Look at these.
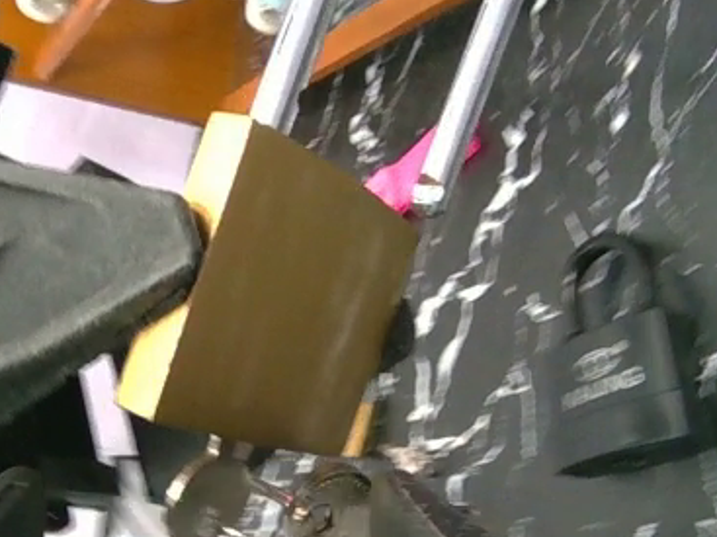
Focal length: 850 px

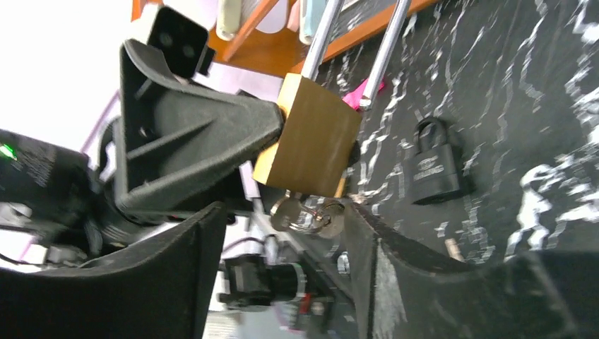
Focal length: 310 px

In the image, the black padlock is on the right.
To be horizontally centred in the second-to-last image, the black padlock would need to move left.
